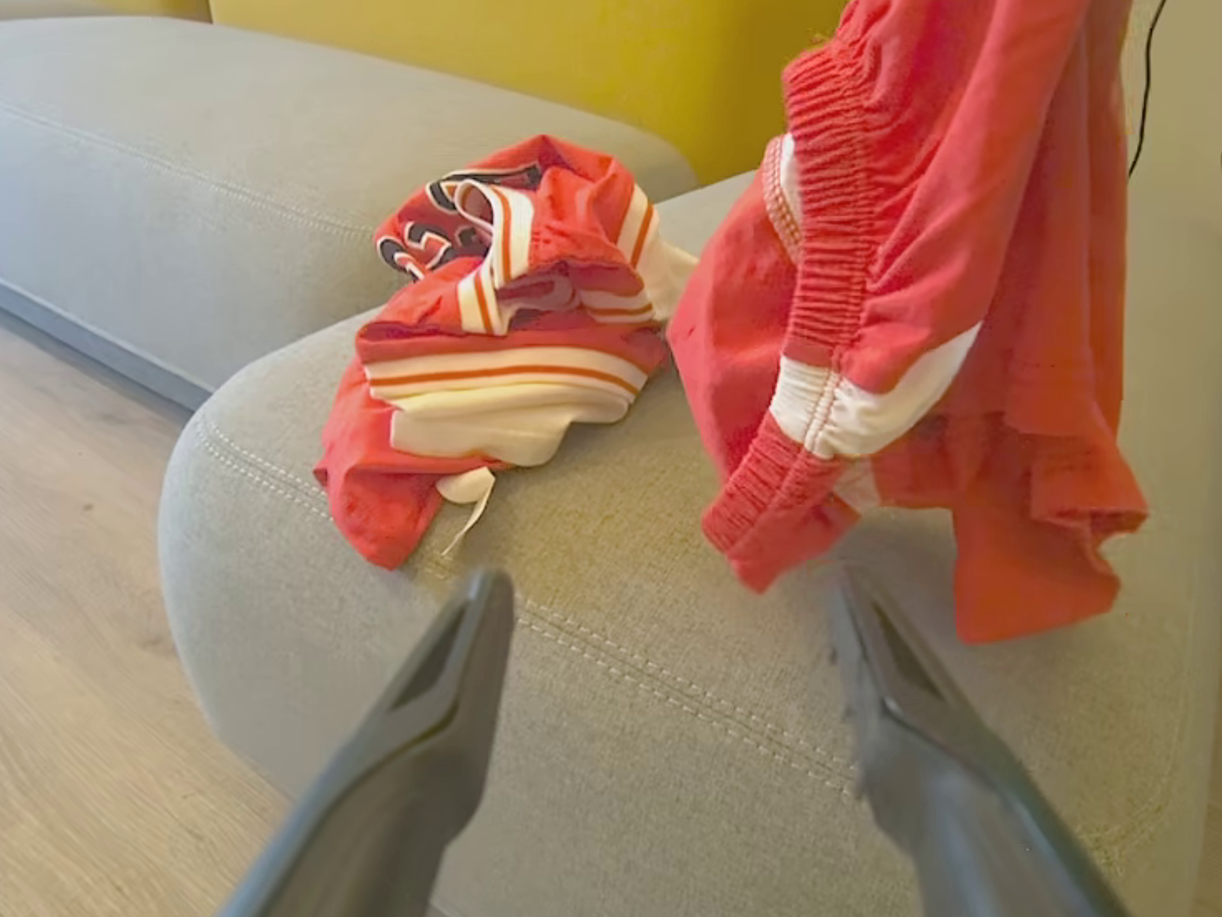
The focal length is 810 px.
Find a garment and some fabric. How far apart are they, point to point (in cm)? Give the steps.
Garment: at (512, 348), depth ≈ 36.5 cm
Fabric: at (62, 160), depth ≈ 82.0 cm
Difference in the image plane ≈ 64.1 cm
Depth difference = 82.0 − 36.5 = 45.5 cm
Distance = √(difference in the image plane² + depth difference²) = √(64.1² + 45.5²) = 78.6 cm
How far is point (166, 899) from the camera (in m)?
0.532
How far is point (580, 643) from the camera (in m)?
0.333
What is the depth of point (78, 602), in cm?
73.7
